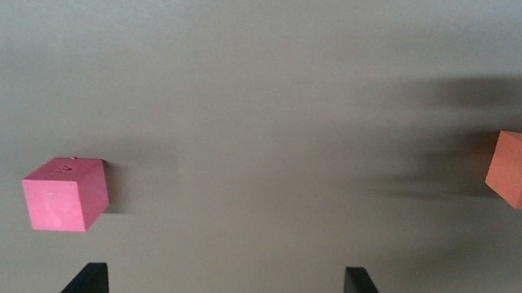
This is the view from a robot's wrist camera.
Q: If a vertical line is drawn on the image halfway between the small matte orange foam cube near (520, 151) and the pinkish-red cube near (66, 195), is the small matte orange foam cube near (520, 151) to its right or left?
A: right
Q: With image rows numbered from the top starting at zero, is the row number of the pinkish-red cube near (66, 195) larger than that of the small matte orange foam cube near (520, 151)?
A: yes
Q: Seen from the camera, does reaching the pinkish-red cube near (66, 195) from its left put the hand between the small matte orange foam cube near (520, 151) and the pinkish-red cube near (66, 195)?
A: no
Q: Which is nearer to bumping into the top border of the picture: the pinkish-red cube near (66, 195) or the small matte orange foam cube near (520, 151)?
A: the small matte orange foam cube
